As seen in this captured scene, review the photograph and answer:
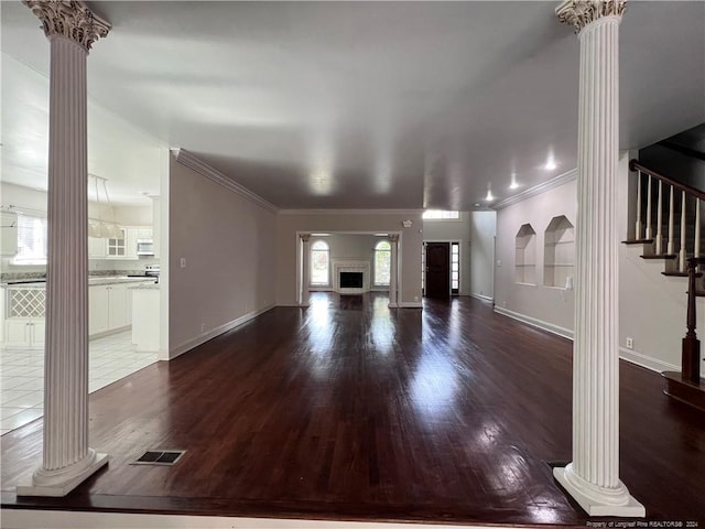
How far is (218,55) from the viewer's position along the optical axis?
86.4 inches

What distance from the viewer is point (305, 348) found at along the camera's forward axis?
465cm

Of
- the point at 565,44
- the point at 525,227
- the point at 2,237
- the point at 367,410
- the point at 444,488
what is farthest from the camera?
the point at 525,227

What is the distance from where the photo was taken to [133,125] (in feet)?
11.0

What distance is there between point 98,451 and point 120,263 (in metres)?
6.51

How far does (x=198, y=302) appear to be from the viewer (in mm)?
4762

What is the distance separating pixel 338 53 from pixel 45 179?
5832mm

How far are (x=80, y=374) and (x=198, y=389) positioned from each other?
145cm

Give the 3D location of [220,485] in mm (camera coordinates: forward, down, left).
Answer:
(1780, 1172, 699)

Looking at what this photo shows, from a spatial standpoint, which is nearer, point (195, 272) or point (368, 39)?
point (368, 39)

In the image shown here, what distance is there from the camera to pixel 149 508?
161cm

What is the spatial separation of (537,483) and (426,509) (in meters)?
0.67

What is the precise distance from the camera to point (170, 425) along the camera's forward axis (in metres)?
2.45

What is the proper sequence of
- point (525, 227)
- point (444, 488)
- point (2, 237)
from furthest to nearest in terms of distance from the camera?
point (525, 227), point (2, 237), point (444, 488)

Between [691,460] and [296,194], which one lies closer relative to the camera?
[691,460]

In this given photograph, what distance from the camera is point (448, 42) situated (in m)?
2.05

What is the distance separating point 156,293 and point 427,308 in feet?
21.2

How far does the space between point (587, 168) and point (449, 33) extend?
3.62 ft

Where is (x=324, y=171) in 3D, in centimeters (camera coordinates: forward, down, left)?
(491, -136, 41)

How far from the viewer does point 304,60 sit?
2.24 metres

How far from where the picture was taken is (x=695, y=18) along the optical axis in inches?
72.7

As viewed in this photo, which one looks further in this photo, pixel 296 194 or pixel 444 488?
pixel 296 194

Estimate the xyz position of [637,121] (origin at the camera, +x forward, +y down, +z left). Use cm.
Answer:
(324, -138, -275)
